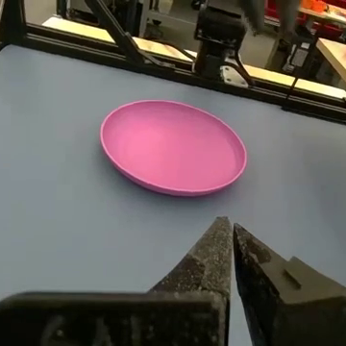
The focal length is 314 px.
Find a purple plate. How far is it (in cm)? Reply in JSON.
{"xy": [173, 146], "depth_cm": 43.3}
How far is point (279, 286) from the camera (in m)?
0.06
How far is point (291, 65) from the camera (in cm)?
268.4
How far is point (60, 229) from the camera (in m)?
0.29
